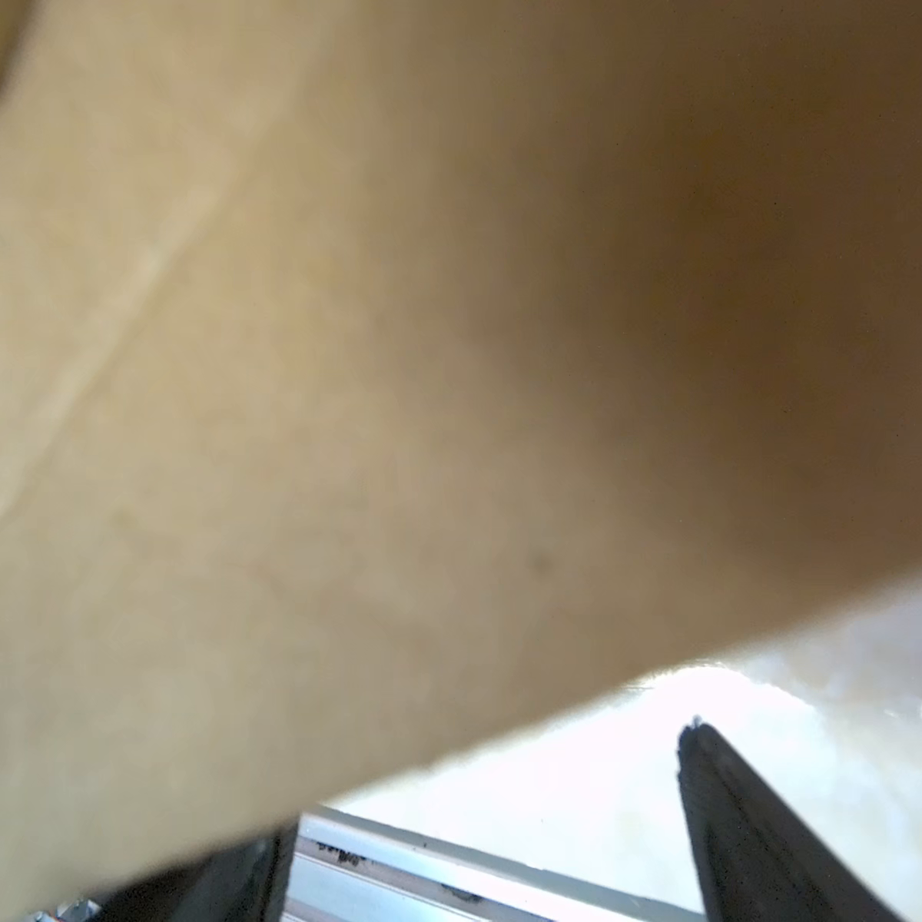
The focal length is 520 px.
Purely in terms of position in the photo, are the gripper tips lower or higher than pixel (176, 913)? In the photo, the gripper tips appear higher than pixel (176, 913).
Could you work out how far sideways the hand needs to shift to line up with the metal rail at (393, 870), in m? Should be 0.041 metres to the left.
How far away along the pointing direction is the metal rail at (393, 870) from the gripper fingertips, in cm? 6.3 centimetres or so.
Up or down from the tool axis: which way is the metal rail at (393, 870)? You'd move down.
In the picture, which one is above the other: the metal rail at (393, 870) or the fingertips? In the picture, the fingertips are above the metal rail at (393, 870).
